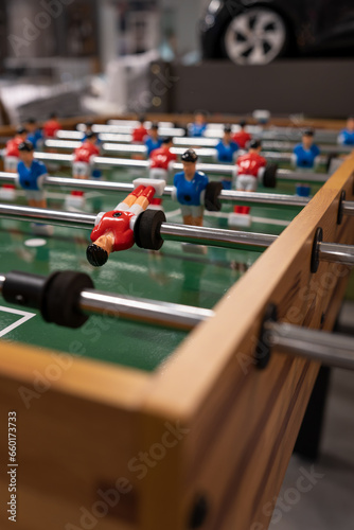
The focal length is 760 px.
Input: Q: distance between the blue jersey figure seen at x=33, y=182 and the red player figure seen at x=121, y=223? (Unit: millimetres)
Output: The distance is about 230 millimetres.
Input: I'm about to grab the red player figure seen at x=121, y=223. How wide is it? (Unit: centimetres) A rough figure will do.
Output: Approximately 3 centimetres.
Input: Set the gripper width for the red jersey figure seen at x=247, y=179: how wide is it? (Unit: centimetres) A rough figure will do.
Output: I'd estimate 3 centimetres.
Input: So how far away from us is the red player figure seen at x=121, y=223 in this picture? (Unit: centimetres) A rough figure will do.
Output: 68 centimetres, roughly.
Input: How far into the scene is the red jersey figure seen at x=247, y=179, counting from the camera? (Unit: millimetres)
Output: Estimated at 879 millimetres.
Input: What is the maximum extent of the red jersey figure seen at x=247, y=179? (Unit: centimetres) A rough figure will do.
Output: Approximately 10 centimetres.
